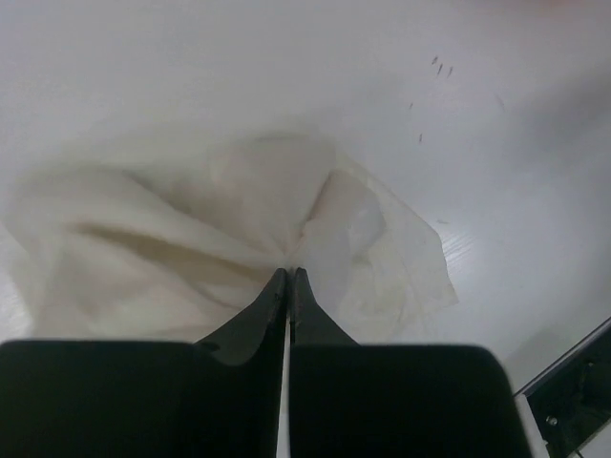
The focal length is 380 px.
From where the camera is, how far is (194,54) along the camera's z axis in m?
0.338

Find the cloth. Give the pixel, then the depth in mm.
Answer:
(182, 230), 337 mm

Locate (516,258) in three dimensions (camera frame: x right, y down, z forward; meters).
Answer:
(0.258, 0.031, 0.457)

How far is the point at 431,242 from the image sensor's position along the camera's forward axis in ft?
1.376

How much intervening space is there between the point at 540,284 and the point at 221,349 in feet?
1.670

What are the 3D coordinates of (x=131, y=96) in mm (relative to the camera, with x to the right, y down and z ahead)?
(-152, -118, 325)

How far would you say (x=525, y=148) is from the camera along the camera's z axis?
0.454 m

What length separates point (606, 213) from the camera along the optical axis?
0.499 m

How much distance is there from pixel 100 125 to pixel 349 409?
1.167ft

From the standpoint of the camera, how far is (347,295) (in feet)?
1.284

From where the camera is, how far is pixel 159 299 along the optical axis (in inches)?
13.10

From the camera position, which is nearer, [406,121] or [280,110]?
[280,110]

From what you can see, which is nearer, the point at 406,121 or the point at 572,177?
the point at 406,121

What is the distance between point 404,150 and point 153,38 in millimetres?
266

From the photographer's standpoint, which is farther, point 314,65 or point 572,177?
point 572,177

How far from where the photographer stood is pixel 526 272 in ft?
1.518

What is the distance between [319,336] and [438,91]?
15.92 inches

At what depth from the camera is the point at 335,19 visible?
1.233 feet
